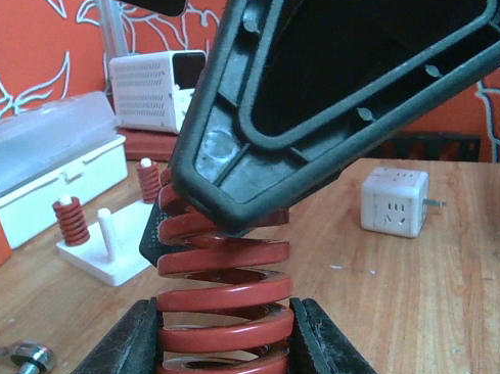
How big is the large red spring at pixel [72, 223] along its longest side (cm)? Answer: Probably 5.9 centimetres.
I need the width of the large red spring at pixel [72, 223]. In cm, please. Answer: I'd estimate 2.9 centimetres.
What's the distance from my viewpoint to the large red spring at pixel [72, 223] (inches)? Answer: The large red spring at pixel [72, 223] sits about 17.8 inches away.
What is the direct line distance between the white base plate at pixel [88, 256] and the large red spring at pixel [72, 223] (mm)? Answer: Close to 45 millimetres.
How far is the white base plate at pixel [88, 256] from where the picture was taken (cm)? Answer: It's roughly 43.7 centimetres from the lens.
